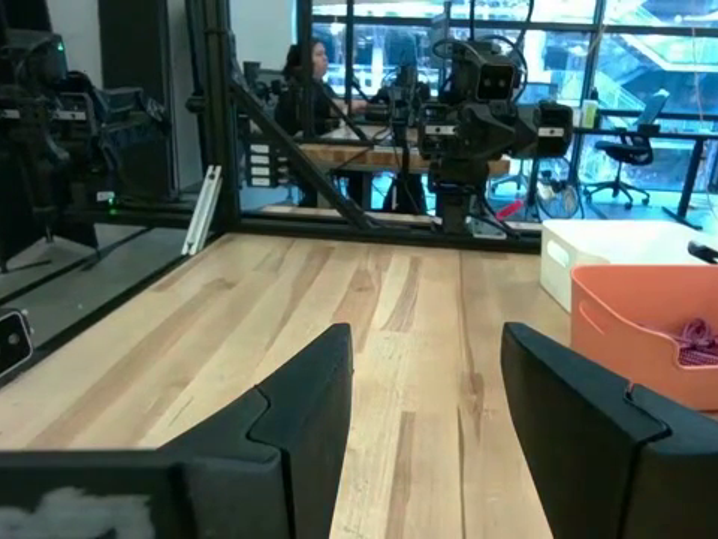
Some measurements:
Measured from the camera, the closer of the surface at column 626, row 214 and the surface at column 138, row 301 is the surface at column 138, row 301.
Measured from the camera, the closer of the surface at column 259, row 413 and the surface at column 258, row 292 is the surface at column 259, row 413.
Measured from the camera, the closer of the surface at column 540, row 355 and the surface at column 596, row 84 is the surface at column 540, row 355.
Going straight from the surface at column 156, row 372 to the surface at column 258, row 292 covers 7.1 inches.
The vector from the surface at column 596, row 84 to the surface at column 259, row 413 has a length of 201.4 inches.
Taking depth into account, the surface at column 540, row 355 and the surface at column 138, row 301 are 21.5 inches apart.
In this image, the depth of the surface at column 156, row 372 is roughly 16.7 inches.
